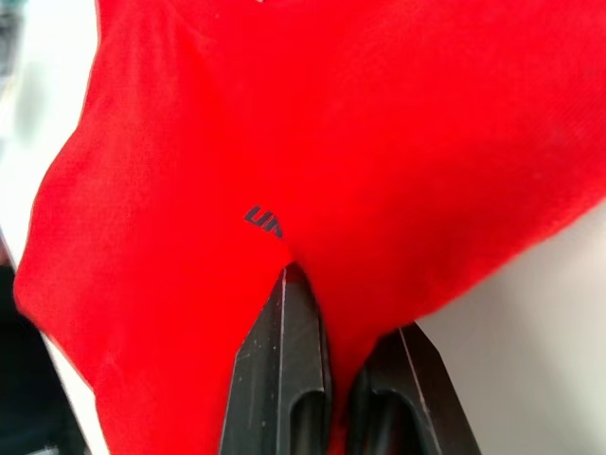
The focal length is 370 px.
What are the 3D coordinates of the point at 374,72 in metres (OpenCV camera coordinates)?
(0.014, -0.030, 0.072)

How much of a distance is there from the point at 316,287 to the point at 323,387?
0.02m

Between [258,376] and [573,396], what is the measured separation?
66 mm

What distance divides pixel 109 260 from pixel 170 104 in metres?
0.06

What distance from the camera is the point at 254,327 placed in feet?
0.22

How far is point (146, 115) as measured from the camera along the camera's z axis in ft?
0.47

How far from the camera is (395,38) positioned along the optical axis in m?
0.07

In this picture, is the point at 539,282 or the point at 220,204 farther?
the point at 220,204

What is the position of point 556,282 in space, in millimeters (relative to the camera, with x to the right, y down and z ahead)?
(51, 11, 72)

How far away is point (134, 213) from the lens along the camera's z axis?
135 millimetres

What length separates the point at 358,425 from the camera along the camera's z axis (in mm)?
62

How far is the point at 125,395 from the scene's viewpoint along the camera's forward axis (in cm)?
12.6

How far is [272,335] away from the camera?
65 mm

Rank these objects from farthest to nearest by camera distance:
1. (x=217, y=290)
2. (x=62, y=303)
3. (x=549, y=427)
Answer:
(x=62, y=303)
(x=217, y=290)
(x=549, y=427)

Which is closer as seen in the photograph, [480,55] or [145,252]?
[480,55]

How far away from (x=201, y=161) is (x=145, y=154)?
1.26 inches

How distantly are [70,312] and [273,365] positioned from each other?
0.13 m

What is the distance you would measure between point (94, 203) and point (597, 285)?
6.51 inches

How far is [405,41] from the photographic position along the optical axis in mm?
69

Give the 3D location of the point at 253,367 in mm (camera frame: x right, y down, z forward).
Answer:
(-8, 24, 61)

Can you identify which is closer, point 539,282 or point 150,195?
point 539,282

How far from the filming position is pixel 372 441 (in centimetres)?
6.1

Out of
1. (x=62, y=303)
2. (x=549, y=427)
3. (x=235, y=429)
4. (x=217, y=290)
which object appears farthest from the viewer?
(x=62, y=303)
